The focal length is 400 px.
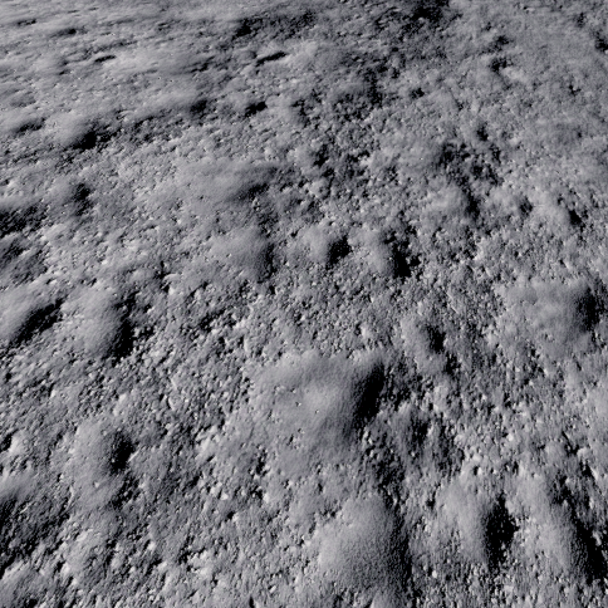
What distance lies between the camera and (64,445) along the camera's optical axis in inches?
173

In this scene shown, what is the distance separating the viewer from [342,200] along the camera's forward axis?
7022 millimetres

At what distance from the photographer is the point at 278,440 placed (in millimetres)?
4679

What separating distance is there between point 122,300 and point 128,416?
1.56 metres

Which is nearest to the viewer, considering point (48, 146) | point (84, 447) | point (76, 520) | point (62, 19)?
point (76, 520)

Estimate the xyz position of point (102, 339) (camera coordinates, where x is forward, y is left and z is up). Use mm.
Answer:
(5082, 2457, -412)

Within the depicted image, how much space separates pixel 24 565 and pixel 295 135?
740cm

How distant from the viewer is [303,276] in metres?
5.98

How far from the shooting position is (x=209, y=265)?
5.89 metres

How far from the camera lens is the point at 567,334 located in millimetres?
5990

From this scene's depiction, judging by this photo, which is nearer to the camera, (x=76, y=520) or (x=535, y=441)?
(x=76, y=520)

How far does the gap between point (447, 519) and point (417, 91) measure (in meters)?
9.32

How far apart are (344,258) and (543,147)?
629 centimetres

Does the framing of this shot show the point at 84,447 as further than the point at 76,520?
Yes

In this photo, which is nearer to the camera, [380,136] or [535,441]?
[535,441]

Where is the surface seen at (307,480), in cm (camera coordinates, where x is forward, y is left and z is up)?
(449, -4, -188)

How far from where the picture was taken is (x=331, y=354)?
5.34 meters

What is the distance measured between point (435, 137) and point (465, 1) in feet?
28.8

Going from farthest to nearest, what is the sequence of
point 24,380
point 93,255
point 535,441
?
point 93,255, point 535,441, point 24,380

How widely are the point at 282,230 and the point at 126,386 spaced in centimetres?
318

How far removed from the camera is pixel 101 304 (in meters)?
5.34

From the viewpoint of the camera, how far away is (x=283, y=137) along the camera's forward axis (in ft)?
25.7

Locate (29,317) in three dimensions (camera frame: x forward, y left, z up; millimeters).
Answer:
(5127, 3364, -135)
